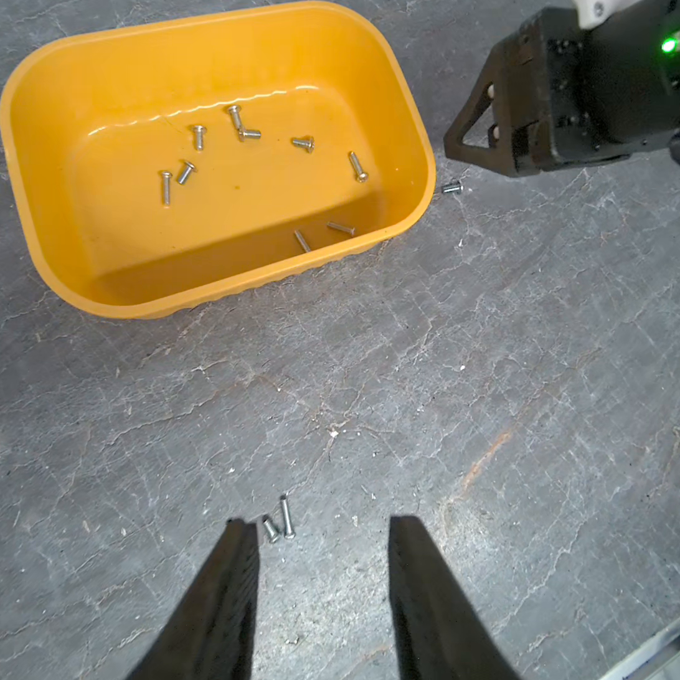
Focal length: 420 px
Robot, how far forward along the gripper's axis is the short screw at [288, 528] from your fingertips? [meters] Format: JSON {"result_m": 0.118}
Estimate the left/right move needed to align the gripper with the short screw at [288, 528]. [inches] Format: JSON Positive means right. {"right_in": -0.7}
